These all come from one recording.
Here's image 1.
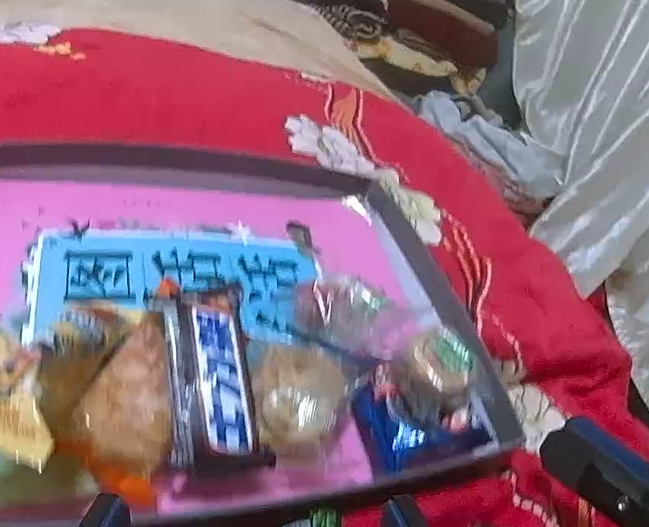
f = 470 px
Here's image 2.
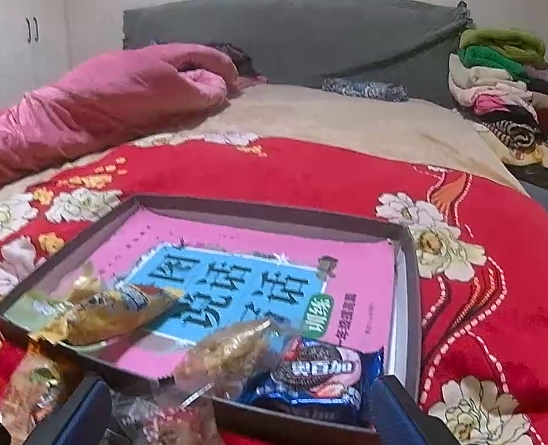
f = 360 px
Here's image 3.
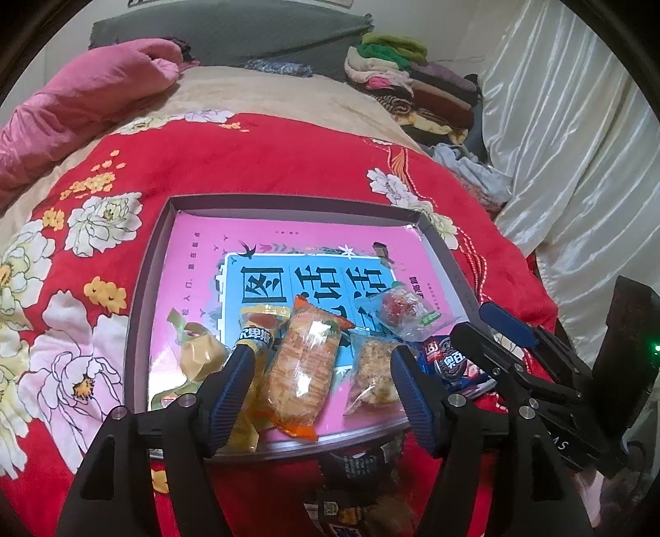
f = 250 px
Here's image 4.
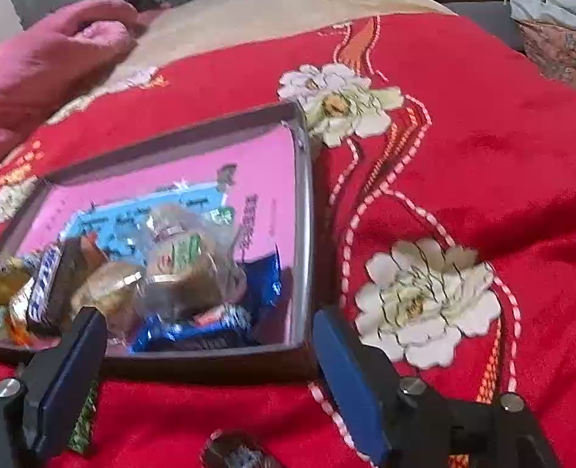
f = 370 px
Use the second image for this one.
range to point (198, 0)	202cm.
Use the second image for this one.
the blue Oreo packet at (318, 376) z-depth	18cm.
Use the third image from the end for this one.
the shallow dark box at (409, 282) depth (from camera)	27cm.
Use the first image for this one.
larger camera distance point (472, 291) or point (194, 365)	Point (472, 291).
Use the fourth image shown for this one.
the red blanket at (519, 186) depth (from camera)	19cm.
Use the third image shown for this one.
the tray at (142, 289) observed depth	16cm.
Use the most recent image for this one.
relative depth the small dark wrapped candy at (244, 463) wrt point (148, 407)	-4cm.
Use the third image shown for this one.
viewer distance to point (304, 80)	107cm.
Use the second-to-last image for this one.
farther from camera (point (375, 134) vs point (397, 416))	Point (375, 134).
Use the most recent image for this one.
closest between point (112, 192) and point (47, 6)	Point (112, 192).
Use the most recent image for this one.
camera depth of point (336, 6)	69cm.
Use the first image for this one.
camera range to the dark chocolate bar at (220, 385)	16cm.
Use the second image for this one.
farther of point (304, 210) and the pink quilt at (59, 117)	The pink quilt at (59, 117).
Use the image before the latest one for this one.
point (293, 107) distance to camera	60cm.
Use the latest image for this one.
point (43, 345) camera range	19cm.
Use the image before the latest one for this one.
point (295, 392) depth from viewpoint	14cm.
